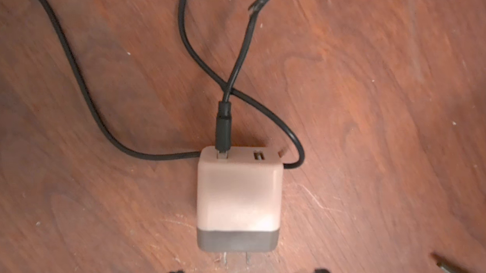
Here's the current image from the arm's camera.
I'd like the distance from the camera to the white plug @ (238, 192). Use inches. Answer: around 5.0in
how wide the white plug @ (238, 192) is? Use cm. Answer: around 4.1cm
